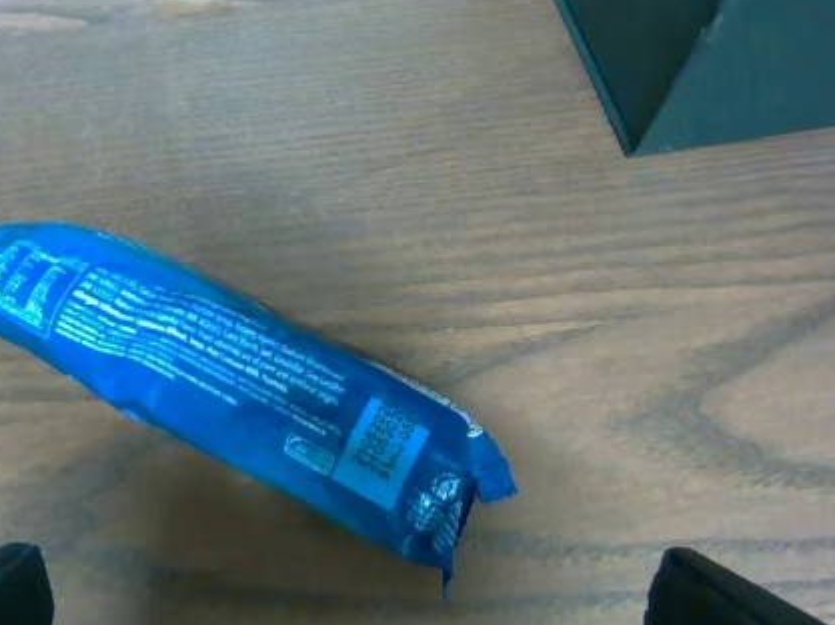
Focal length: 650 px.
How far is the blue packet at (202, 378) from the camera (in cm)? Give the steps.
Real size ≈ 4.3 cm
Edges: (174, 434), (245, 298)
Apparent size = √((245 − 174)² + (434 − 298)²) = 153 px
Depth = focal length × real size ÷ apparent size = 650 × 4.3 ÷ 153 = 18.3 cm
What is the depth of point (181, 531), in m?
0.193
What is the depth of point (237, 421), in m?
0.174
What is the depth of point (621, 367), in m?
0.215
